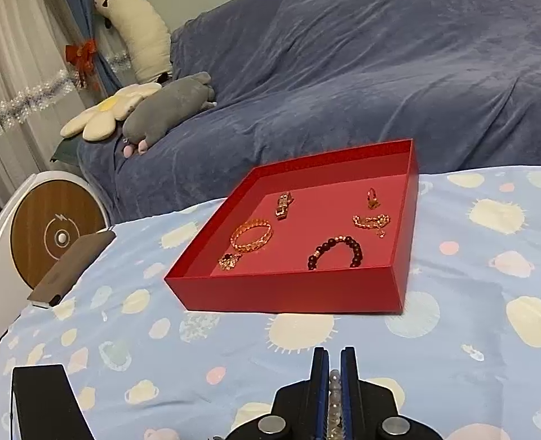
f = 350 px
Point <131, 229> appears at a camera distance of 666 mm.
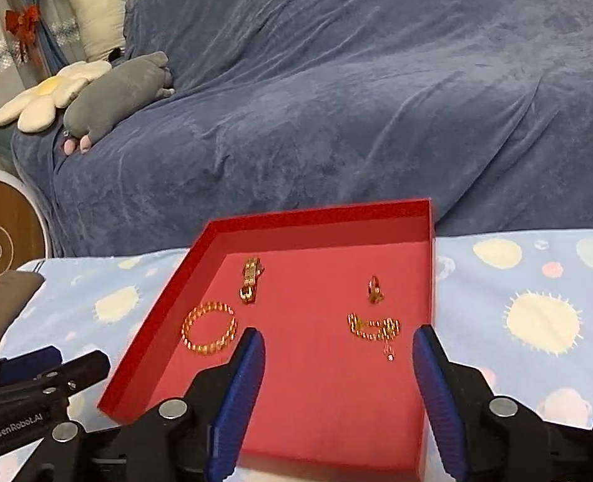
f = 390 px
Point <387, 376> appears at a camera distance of 262 mm.
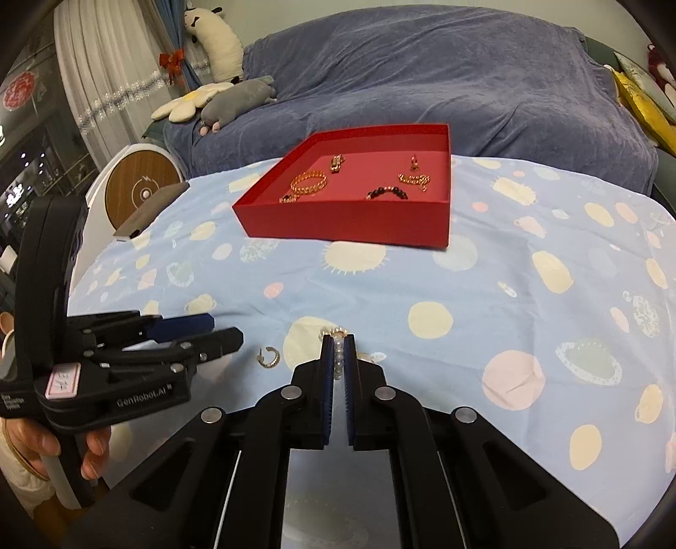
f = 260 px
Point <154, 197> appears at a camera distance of 550 mm.
